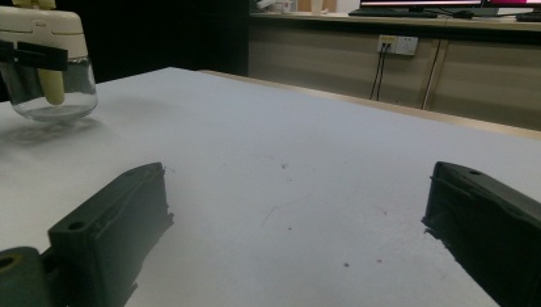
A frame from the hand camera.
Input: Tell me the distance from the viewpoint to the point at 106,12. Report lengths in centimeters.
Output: The camera sees the point at 106,12 at a depth of 85.1 cm.
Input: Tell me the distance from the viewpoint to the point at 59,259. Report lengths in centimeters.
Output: The camera sees the point at 59,259 at a depth of 5.9 cm.
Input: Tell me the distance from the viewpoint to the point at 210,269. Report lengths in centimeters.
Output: The camera sees the point at 210,269 at a depth of 17.5 cm.
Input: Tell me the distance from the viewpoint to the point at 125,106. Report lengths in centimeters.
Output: The camera sees the point at 125,106 at a depth of 43.0 cm.
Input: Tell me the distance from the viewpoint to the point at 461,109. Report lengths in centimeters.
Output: The camera sees the point at 461,109 at a depth of 129.5 cm.
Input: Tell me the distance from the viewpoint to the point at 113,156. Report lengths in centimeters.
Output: The camera sees the point at 113,156 at a depth of 29.8 cm.
